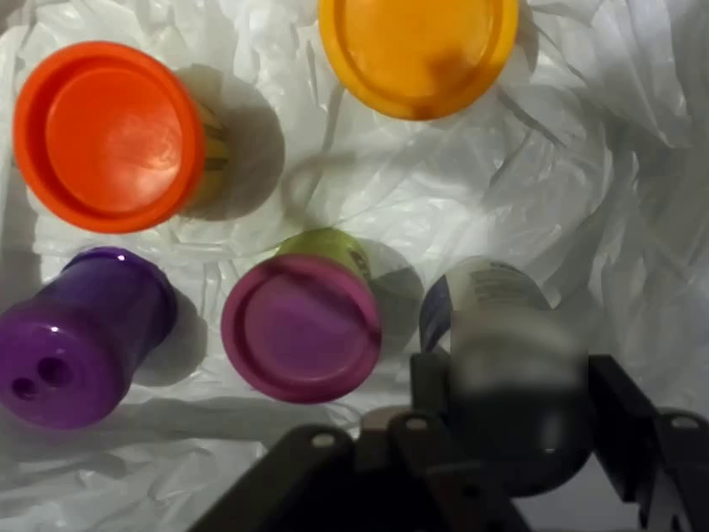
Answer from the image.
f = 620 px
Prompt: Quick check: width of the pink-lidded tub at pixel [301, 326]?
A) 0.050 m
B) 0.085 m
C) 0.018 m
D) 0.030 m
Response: A)

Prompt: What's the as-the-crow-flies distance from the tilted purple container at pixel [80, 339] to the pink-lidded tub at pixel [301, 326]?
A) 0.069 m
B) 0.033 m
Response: A)

